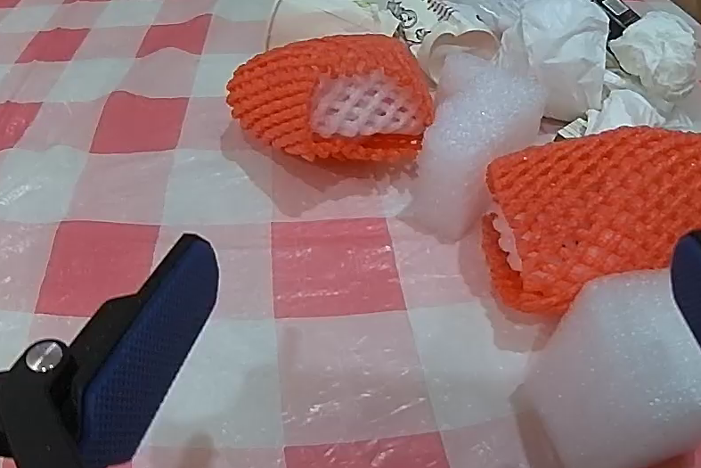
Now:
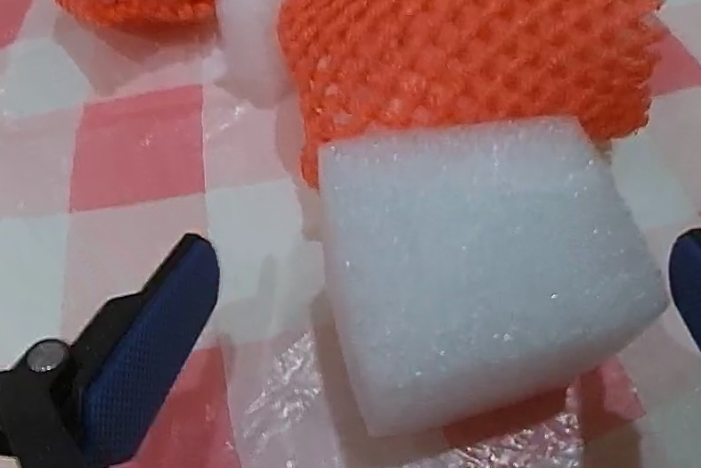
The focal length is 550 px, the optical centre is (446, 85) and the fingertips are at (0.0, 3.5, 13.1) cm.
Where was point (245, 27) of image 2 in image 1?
[448, 180]
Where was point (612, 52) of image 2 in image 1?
out of view
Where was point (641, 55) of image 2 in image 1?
out of view
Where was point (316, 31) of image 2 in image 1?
[534, 193]
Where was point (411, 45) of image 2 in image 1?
[610, 211]
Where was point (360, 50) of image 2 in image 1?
[571, 211]
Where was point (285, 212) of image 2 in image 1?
[478, 327]
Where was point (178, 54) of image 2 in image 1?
[356, 188]
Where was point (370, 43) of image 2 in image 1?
[579, 206]
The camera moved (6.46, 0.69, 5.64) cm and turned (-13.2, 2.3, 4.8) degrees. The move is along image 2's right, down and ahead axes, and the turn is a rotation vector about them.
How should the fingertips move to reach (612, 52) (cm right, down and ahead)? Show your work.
Same point in image 1: out of view, so can't triangulate
Estimated depth ≈ 15.1 cm
Right of the camera = (x − centre x) × depth ÷ focal length = (612 − 446) × 15.1 ÷ 550 = 4.6 cm
Down from the camera = (y − centre y) × depth ÷ focal length = (52 − 85) × 15.1 ÷ 550 = -0.9 cm
From the fingertips = (right, down, depth) − fingertips = (4.6, -0.9, 15.1) − (0.0, 3.5, 13.1) = (4.6, -4.4, 2.0) cm
If I closed now, would that point be between the fingertips? no
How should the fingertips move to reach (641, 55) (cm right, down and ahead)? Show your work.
Same point in image 1: out of view, so can't triangulate
Estimated depth ≈ 15.3 cm
Right of the camera ≈ 5.7 cm
Down from the camera ≈ -0.9 cm
From the fingertips = (right, down, depth) − fingertips = (5.7, -0.9, 15.3) − (0.0, 3.5, 13.1) = (5.7, -4.4, 2.2) cm
If I closed now, would that point be between the fingertips? no
